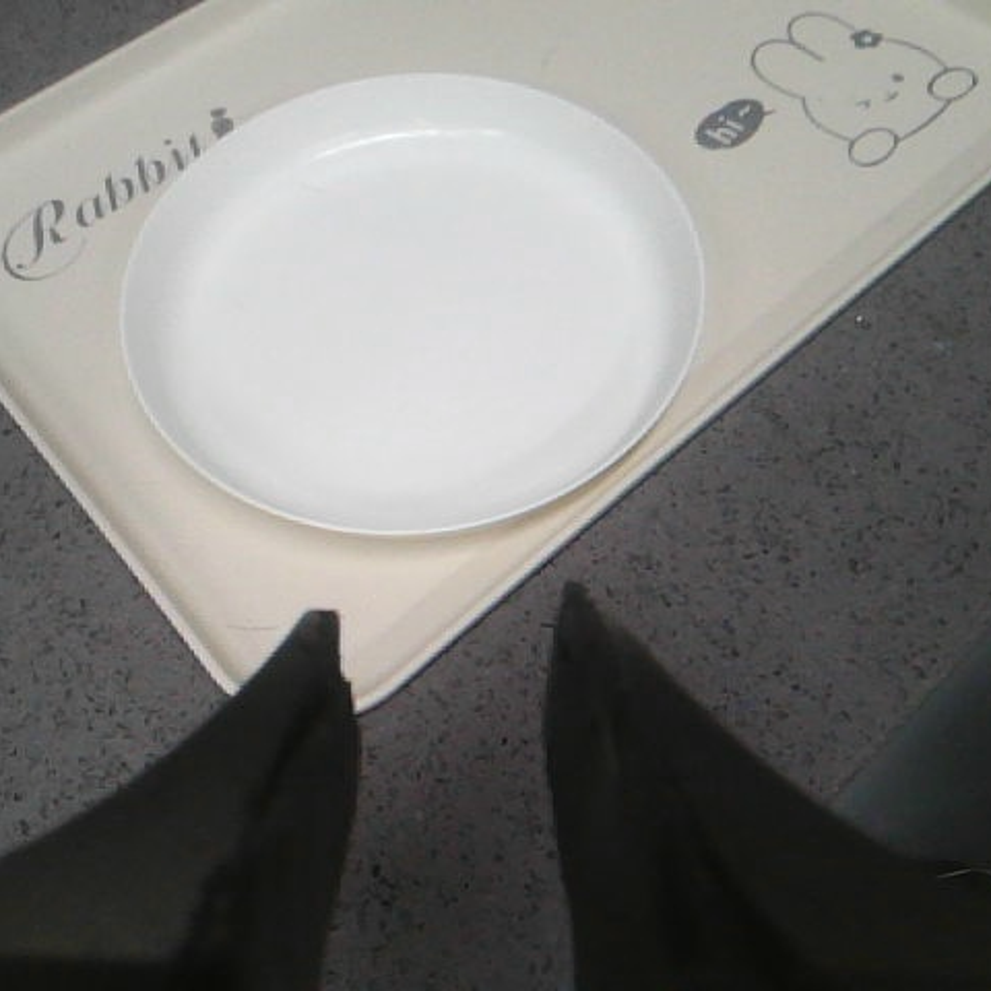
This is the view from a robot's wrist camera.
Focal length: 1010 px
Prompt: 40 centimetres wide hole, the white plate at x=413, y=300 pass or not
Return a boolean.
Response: true

